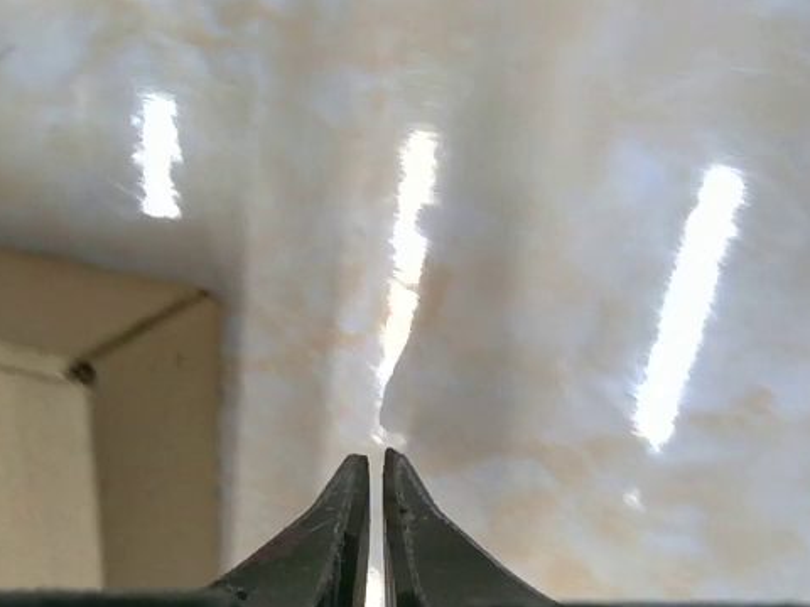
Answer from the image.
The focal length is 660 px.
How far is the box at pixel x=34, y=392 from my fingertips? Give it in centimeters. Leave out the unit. 7.0
